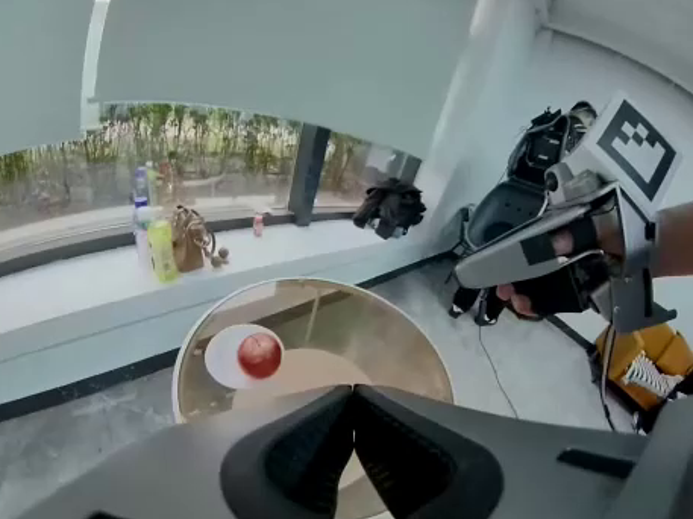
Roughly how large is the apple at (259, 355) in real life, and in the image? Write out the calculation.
True span ≈ 7.5 cm
Edges: (238, 355), (281, 355)
Apparent span = 281 − 238 = 43 px
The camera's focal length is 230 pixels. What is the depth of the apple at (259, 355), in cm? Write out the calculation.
Depth = focal length × true span ÷ apparent span = 230 × 7.5 ÷ 43 = 40.1 cm
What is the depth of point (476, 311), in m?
1.726
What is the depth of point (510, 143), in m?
2.095
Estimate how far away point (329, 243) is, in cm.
111.2
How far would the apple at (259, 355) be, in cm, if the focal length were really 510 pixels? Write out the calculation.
Depth = focal length × true span ÷ apparent span = 510 × 7.5 ÷ 43 = 89.0 cm
